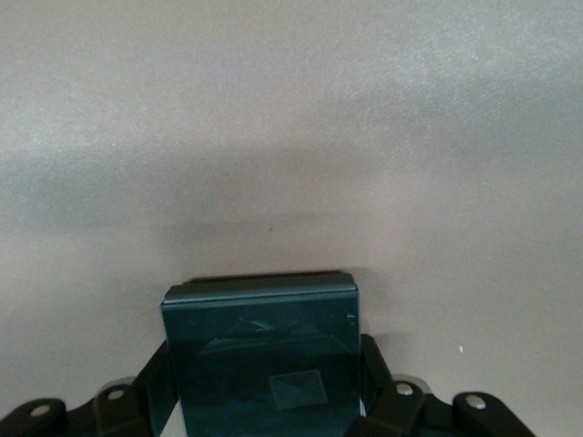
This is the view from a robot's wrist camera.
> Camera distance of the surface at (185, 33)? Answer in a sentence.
The surface at (185, 33) has a depth from the camera of 4.7 inches.
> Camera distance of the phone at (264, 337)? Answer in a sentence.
The phone at (264, 337) has a depth from the camera of 5.1 inches.
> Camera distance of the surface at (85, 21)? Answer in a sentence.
The surface at (85, 21) has a depth from the camera of 4.7 inches.
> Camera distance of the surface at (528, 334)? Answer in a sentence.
The surface at (528, 334) has a depth from the camera of 5.7 inches.
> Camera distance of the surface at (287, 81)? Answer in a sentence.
The surface at (287, 81) has a depth from the camera of 4.9 inches.
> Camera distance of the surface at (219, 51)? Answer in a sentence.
The surface at (219, 51) has a depth from the camera of 4.8 inches.
